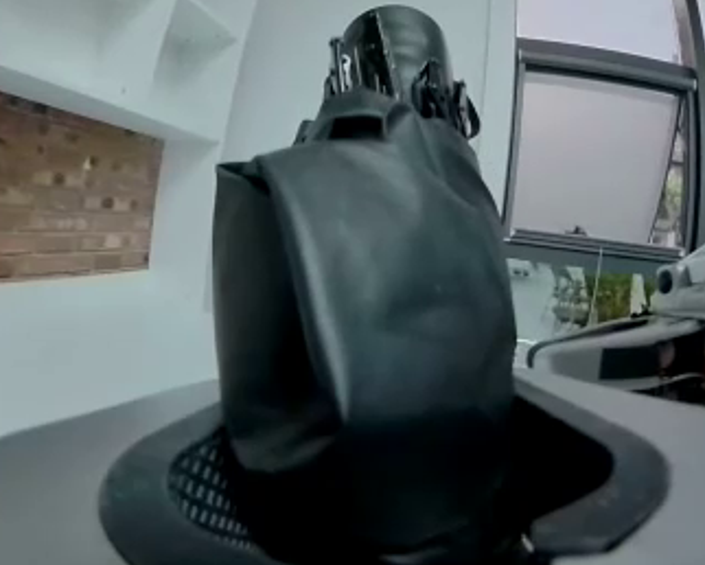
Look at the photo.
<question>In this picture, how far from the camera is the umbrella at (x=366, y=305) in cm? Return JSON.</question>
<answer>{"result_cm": 7}</answer>
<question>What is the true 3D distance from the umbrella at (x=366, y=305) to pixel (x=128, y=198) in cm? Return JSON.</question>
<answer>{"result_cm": 120}</answer>
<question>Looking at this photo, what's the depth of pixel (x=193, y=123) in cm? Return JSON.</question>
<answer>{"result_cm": 77}</answer>
